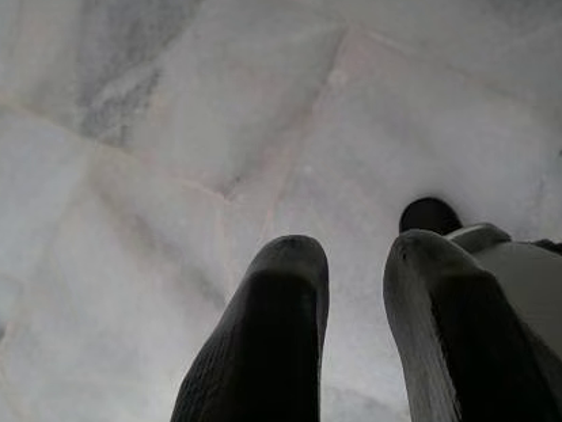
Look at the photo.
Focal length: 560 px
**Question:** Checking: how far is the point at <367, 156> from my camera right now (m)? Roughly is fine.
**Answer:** The point at <367, 156> sits about 0.65 metres away.

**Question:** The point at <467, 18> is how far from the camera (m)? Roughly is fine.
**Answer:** Close to 0.61 metres.

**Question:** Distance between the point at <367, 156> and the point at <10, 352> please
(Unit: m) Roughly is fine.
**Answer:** That's roughly 0.59 metres.

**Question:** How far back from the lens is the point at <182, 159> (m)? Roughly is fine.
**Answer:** 0.72 metres, roughly.

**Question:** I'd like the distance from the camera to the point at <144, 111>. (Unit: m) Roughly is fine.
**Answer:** Its depth is about 0.73 metres.

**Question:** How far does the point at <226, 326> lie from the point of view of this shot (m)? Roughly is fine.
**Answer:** It's about 0.07 metres away.

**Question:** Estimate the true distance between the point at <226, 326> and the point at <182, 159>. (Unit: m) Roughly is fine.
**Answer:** Roughly 0.67 metres in a straight line.

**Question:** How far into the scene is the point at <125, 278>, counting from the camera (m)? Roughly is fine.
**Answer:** Approximately 0.76 metres.

